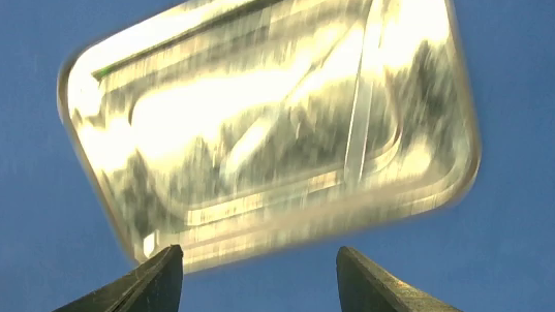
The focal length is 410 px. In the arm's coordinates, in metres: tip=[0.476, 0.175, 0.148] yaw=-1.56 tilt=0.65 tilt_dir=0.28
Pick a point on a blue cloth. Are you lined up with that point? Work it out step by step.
Blue cloth: pixel (19, 242)
Going straight down, the gripper lands at: (299, 188)
Offset right in the picture ~ -0.225 m
Offset up in the picture ~ -0.053 m
Picture right, in the arm's axes = (cos(yaw), sin(yaw)) = (cos(-1.56), sin(-1.56)) = (0.011, -1.000)
Picture up, in the arm's axes = (-sin(yaw), cos(yaw)) = (1.000, 0.011)
Move = offset right * picture right + offset up * picture up = -0.225 * (0.011, -1.000) + (-0.053) * (1.000, 0.011) = (-0.055, 0.224) m
Goal = tip + move = (0.476, 0.175) + (-0.055, 0.224) = (0.421, 0.399) m
Length of the move = sqrt((-0.055)**2 + 0.224**2) = 0.231 m
Lined up (within 0.02 m)? 0.231 >= 0.02, so no
